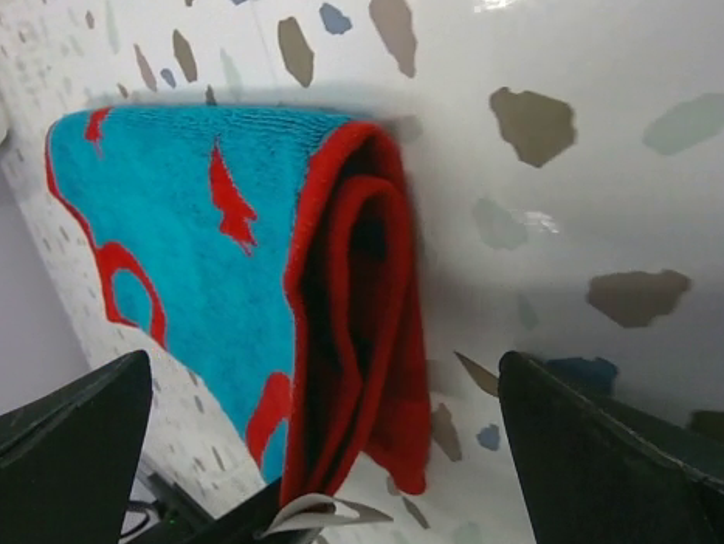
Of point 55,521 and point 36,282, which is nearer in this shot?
point 55,521

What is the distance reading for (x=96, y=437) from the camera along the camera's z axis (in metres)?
0.111

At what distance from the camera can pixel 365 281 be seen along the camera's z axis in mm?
167

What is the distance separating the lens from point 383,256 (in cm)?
15.9

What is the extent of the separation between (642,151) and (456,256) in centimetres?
5.4

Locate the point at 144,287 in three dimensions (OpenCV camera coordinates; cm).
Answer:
(-11.4, 0.8, 31.4)

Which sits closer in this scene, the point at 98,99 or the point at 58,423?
the point at 58,423

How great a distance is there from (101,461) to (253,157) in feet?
0.305

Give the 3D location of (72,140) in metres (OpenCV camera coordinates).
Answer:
(-0.142, -0.065, 0.293)

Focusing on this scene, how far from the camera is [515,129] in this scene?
125 millimetres

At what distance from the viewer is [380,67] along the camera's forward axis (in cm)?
14.7

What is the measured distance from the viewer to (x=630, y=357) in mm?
125

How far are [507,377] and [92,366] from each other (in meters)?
0.703

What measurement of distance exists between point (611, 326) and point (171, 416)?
16.24 inches

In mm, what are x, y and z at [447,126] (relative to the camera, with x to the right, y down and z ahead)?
(19, -32, 139)

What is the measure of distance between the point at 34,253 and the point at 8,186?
0.083 m

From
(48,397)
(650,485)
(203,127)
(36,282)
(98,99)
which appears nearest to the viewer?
(650,485)

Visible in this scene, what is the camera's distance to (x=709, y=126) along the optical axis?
3.84 inches

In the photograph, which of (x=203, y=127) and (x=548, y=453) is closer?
(x=548, y=453)

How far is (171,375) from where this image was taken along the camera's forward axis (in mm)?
420

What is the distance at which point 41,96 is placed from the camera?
401 millimetres

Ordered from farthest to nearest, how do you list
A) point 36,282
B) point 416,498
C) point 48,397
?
1. point 36,282
2. point 416,498
3. point 48,397

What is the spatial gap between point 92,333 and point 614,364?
0.606 metres
